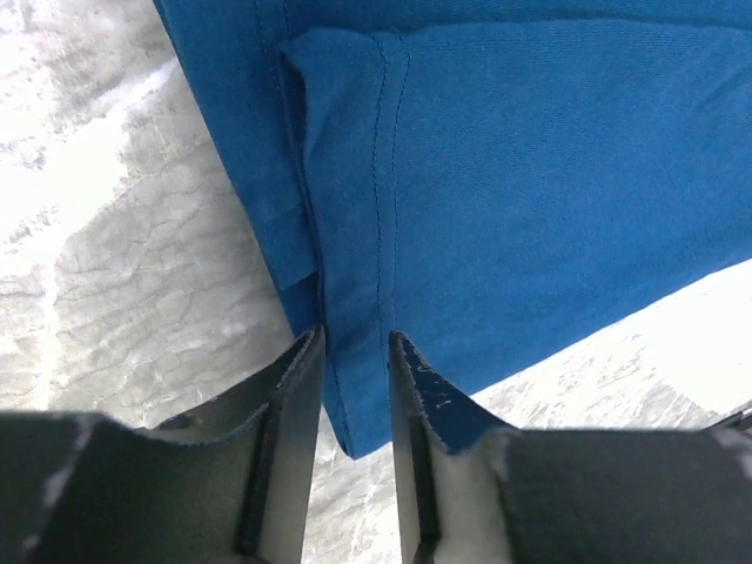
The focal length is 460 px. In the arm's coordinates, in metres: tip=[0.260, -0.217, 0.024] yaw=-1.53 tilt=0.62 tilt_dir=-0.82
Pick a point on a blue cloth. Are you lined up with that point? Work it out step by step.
Blue cloth: pixel (518, 182)
Spot straight below the gripper: (345, 326)
Gap right in the picture ~ 0.068 m
Gap up in the picture ~ 0.041 m
Picture right, in the arm's axes = (cos(yaw), sin(yaw)) = (cos(-1.53), sin(-1.53)) = (0.041, -0.999)
Picture up, in the arm's axes = (-sin(yaw), cos(yaw)) = (0.999, 0.041)
Move = gap right * picture right + gap up * picture up = 0.068 * (0.041, -0.999) + 0.041 * (0.999, 0.041) = (0.044, -0.066) m
New position = tip + move = (0.260, -0.217) + (0.044, -0.066) = (0.304, -0.283) m
Distance to move = sqrt(0.044**2 + (-0.066)**2) = 0.079 m
Lined up (within 0.02 m)? 0.079 >= 0.02, so no
